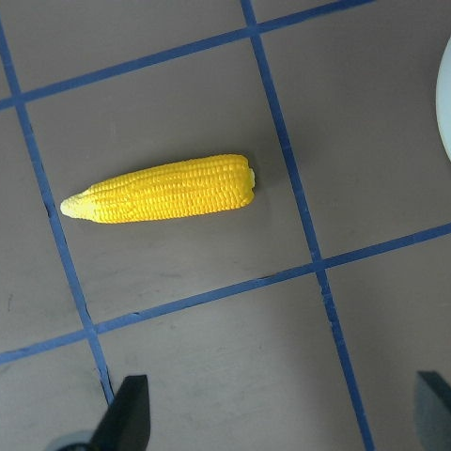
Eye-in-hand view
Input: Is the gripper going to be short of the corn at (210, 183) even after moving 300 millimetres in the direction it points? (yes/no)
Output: no
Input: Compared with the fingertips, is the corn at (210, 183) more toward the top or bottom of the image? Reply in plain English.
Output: The corn at (210, 183) is nearer the top of the image than the fingertips.
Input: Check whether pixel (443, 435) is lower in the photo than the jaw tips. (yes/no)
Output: Yes.
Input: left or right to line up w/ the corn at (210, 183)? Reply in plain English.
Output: To grasp the corn at (210, 183), the jaws have to slide left.
